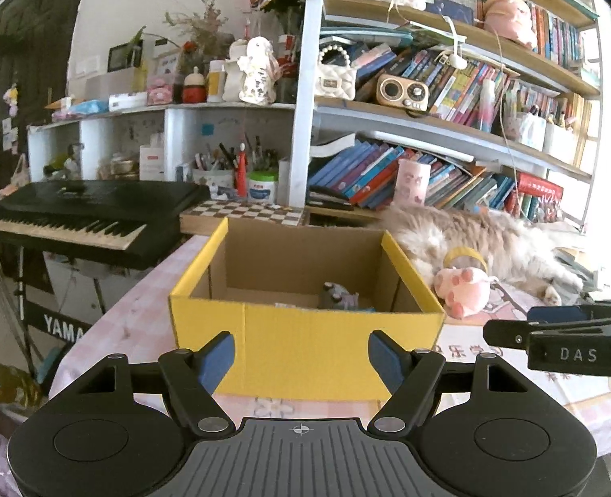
Answer this for the image: pixel (562, 242) closer to the camera than pixel (214, 489)? Write 1 for yes and 0 for no. -> 0
Answer this for the image: pixel (169, 124) closer to the camera than pixel (205, 411)? Write 1 for yes and 0 for no. -> 0
Answer this for the image: pixel (173, 151) closer to the camera than pixel (73, 360)? Write 1 for yes and 0 for no. -> 0
Find the depth of pixel (60, 198). -> 0.714 metres
Judging from the image, how far is pixel (60, 198) from pixel (169, 124)? -> 0.433 metres
